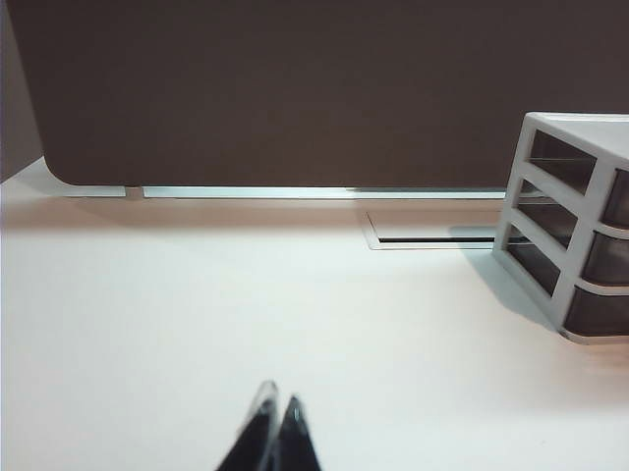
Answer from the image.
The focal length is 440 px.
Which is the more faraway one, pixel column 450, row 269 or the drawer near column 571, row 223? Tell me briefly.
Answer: Farther: pixel column 450, row 269
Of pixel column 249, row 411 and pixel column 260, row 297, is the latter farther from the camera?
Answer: yes
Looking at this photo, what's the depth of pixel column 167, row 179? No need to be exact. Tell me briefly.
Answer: 59 centimeters.
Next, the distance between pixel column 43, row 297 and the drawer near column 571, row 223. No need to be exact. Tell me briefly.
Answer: Roughly 47 centimeters in a straight line.
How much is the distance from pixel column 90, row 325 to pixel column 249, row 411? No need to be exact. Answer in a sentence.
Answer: It's about 17 centimeters.
